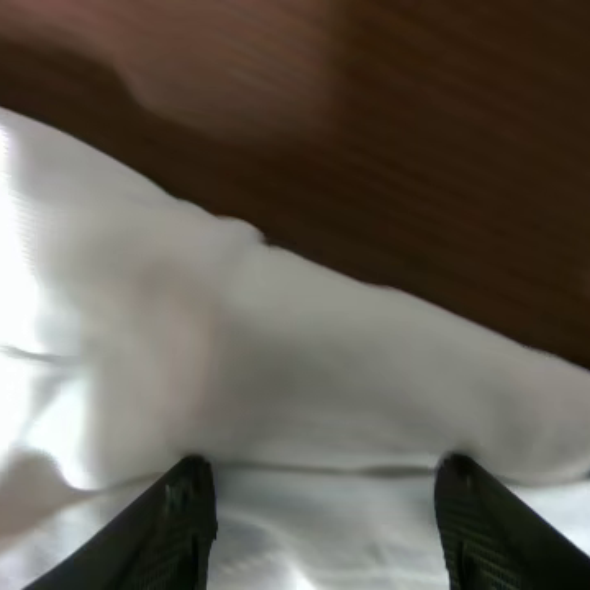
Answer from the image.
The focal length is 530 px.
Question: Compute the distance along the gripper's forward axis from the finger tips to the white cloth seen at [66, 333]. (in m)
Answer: Approximately 0.010 meters.

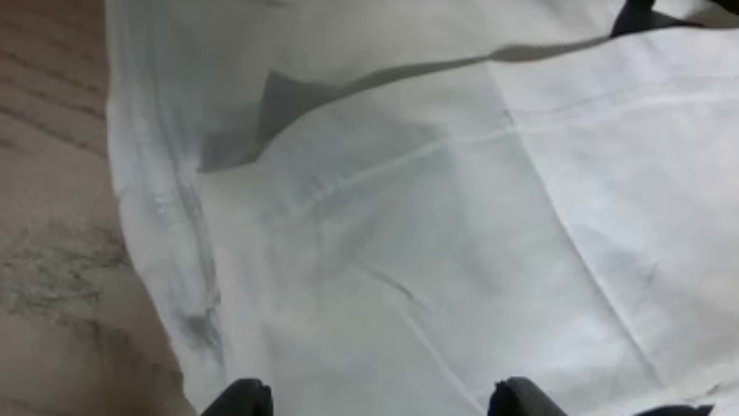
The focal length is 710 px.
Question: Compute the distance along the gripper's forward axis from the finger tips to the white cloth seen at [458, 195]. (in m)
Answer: Approximately 0.100 meters.

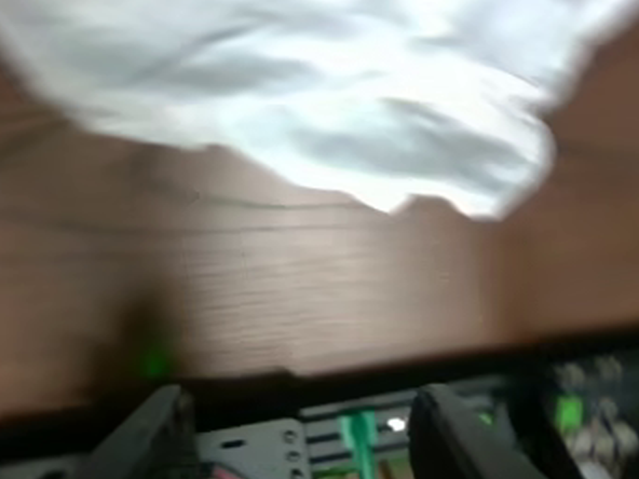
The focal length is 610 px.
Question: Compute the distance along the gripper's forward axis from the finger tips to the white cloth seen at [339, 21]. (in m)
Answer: Approximately 0.226 meters.

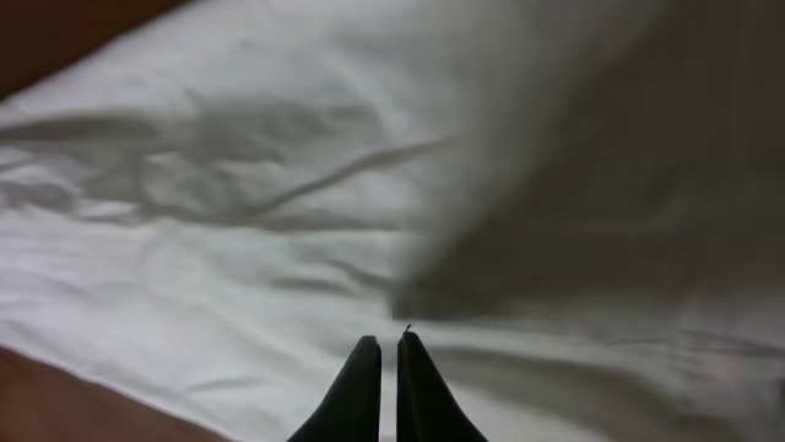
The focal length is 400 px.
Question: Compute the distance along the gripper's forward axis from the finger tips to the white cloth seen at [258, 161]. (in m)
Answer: Approximately 0.056 meters.

